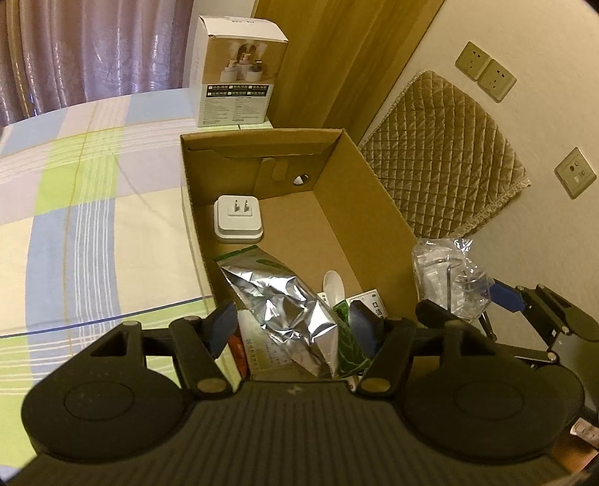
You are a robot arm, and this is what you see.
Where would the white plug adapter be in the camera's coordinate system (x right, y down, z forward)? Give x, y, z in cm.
(-7.2, -2.3, 35.3)

